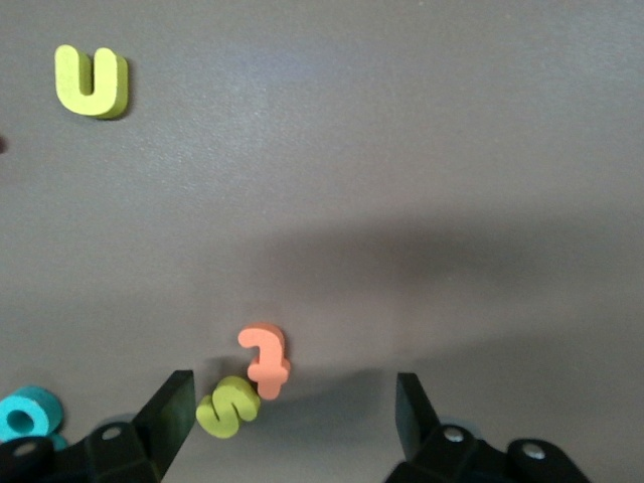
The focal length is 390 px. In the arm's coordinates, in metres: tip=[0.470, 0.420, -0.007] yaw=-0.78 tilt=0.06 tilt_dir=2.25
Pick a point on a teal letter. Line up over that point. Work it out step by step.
Teal letter: at (25, 417)
Spot straight below the gripper: (299, 381)
Gap right in the picture ~ -0.121 m
Gap up in the picture ~ -0.016 m
Picture right, in the arm's axes = (cos(yaw), sin(yaw)) = (cos(-0.78), sin(-0.78)) = (0.711, -0.703)
Picture up, in the arm's axes = (-sin(yaw), cos(yaw)) = (0.703, 0.711)
Move = gap right * picture right + gap up * picture up = -0.121 * (0.711, -0.703) + (-0.016) * (0.703, 0.711) = (-0.097, 0.074) m
Target = tip + move = (0.470, 0.420) + (-0.097, 0.074) = (0.373, 0.494) m
Distance to move = sqrt((-0.097)**2 + 0.074**2) = 0.122 m
Lined up before moving (within 0.02 m)? 0.122 >= 0.02, so no
